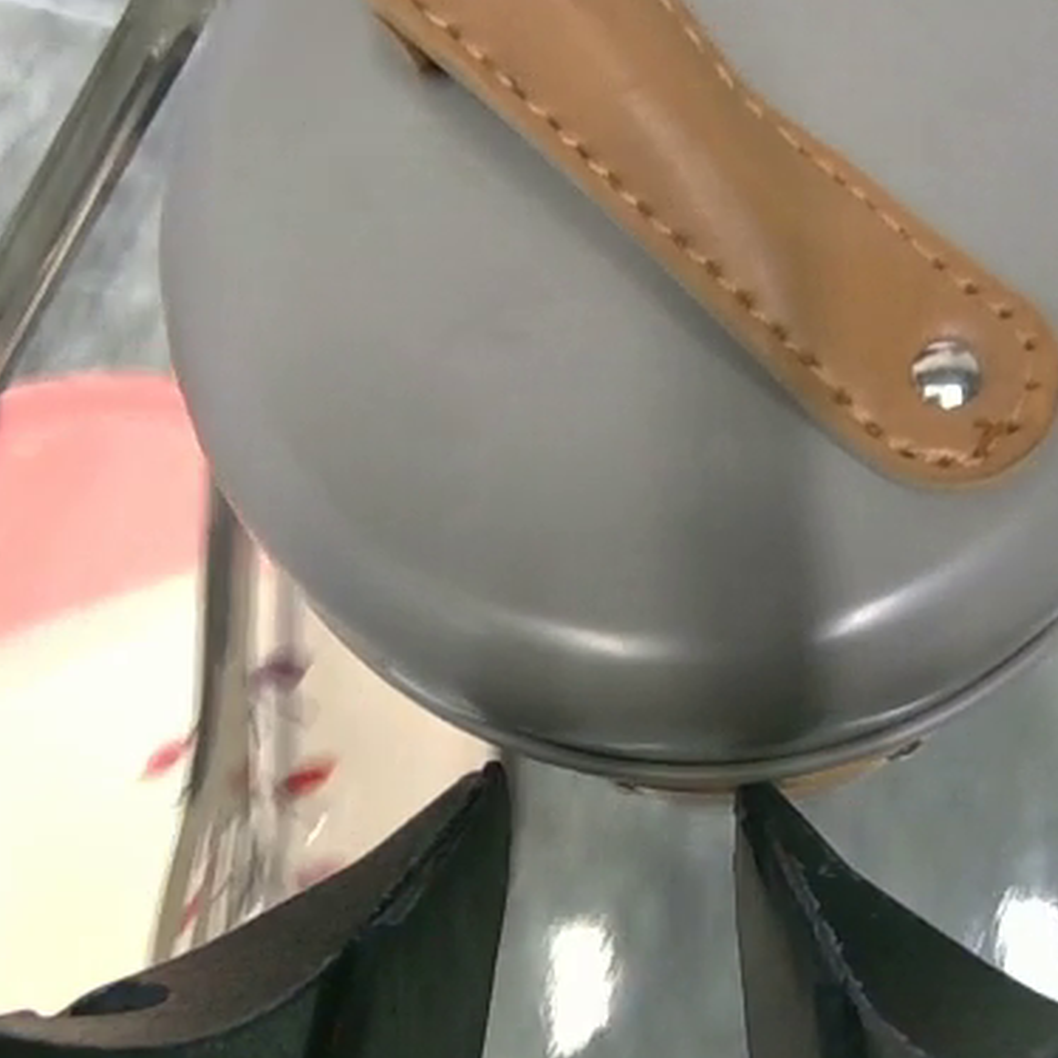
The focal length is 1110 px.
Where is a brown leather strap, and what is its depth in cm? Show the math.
Pixel: (833, 284)
Edges: (659, 260), (783, 117)
Apparent size = √((783 − 659)² + (260 − 117)²) = 189 px
Real size ≈ 1.7 cm
Depth = focal length × real size / apparent size = 1110 × 1.7 / 189 = 10.0 cm
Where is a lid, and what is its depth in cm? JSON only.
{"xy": [550, 502], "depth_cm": 9.8}
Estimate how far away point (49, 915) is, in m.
0.26
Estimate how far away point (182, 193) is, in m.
0.11
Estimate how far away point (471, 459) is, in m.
0.10
